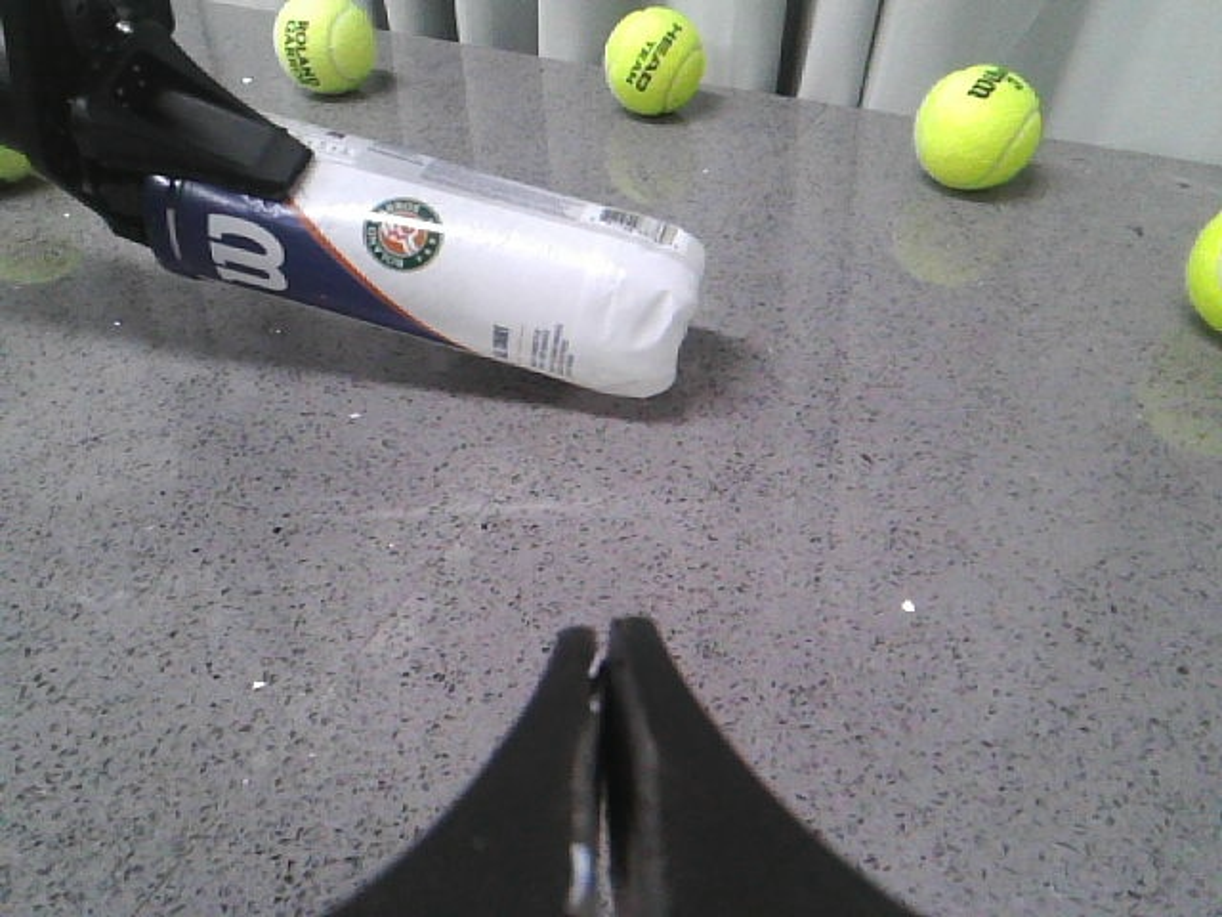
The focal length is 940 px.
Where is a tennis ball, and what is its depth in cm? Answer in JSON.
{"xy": [978, 128], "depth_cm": 50.8}
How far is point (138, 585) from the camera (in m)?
0.32
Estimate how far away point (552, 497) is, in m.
0.35
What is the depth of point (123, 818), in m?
0.26
